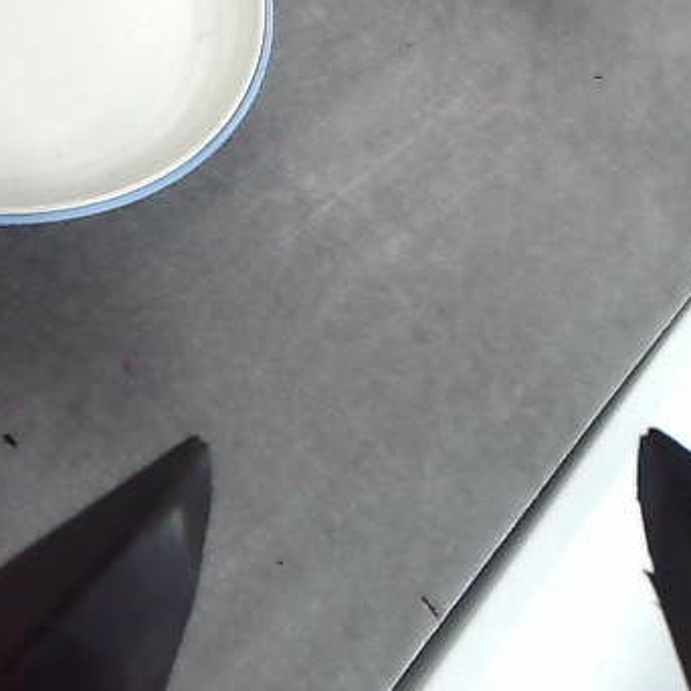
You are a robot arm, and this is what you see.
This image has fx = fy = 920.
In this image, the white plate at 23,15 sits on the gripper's left.
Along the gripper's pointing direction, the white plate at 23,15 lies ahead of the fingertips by 24.2 centimeters.
